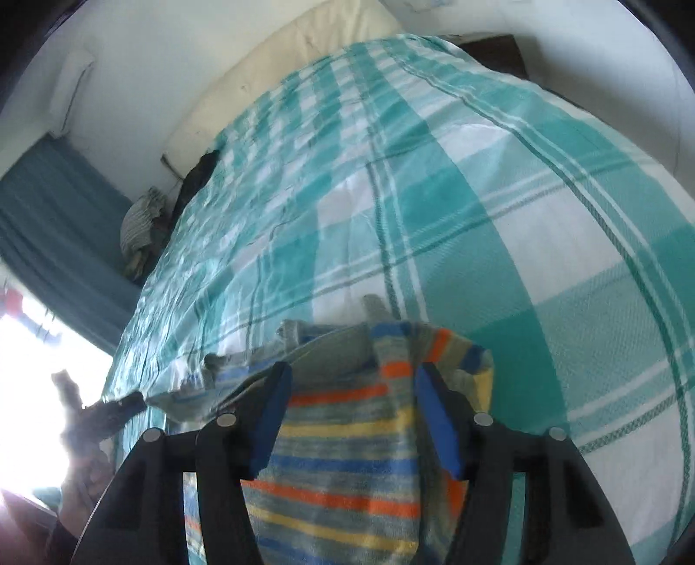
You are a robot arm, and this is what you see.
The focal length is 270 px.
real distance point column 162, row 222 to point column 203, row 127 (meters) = 1.020
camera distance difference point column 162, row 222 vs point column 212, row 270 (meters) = 1.296
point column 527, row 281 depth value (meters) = 0.140
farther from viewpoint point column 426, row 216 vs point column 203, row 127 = point column 203, row 127
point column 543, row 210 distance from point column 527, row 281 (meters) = 0.062
